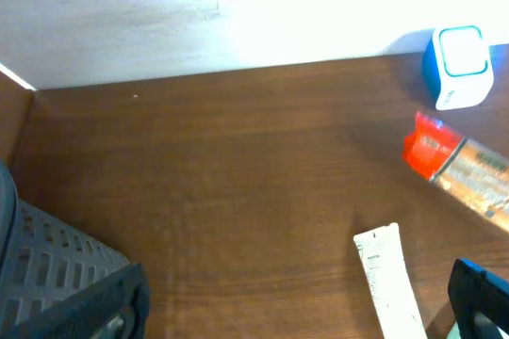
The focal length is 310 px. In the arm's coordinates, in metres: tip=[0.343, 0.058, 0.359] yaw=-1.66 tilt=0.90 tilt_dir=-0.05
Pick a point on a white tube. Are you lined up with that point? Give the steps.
White tube: at (378, 241)
Going straight down, the gripper lands at: (312, 306)
Gap right in the image ≈ 0.096 m
Gap up in the image ≈ 0.086 m
Image right, in the arm's axes = (cos(yaw), sin(yaw)) = (cos(-1.66), sin(-1.66)) = (-0.089, -0.996)
Image up, in the arm's axes = (-sin(yaw), cos(yaw)) = (0.996, -0.089)
Move = gap right × image right + gap up × image up = 0.096 × (-0.089, -0.996) + 0.086 × (0.996, -0.089) = (0.077, -0.103) m
Goal = tip + move = (0.343, 0.058) + (0.077, -0.103) = (0.420, -0.045) m
Distance to move = √(0.077² + (-0.103)²) = 0.129 m
Lined up (within 0.02 m)? 0.129 ≥ 0.02, so no
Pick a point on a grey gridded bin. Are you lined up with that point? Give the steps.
Grey gridded bin: at (53, 260)
Going straight down, the gripper lands at: (312, 306)
Gap right in the image ≈ -0.234 m
Gap up in the image ≈ 0.030 m
Image right, in the arm's axes = (cos(yaw), sin(yaw)) = (cos(-1.66), sin(-1.66)) = (-0.089, -0.996)
Image up, in the arm's axes = (-sin(yaw), cos(yaw)) = (0.996, -0.089)
Move = gap right × image right + gap up × image up = -0.234 × (-0.089, -0.996) + 0.030 × (0.996, -0.089) = (0.051, 0.230) m
Goal = tip + move = (0.343, 0.058) + (0.051, 0.230) = (0.394, 0.288) m
Distance to move = √(0.051² + 0.230²) = 0.236 m
Lined up (within 0.02 m)? 0.236 ≥ 0.02, so no
